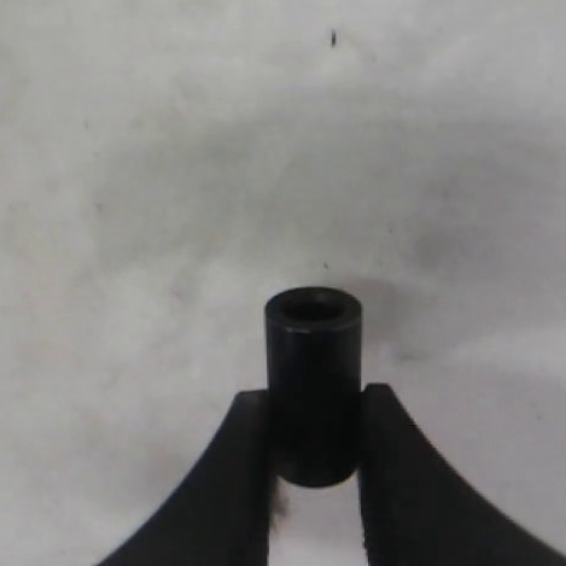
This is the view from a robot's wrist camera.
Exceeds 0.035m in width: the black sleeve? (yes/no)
No.
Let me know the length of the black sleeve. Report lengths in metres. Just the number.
0.04
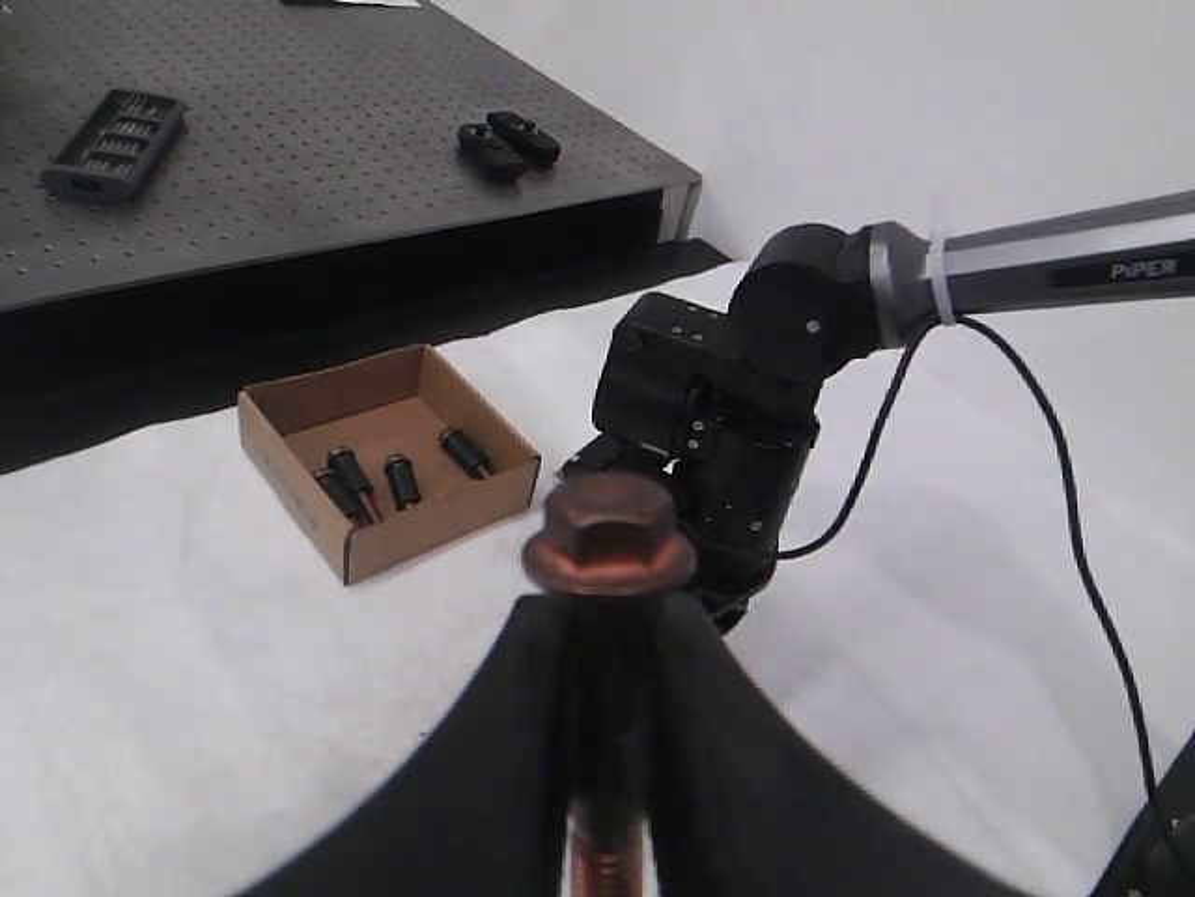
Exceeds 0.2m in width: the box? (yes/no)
No.
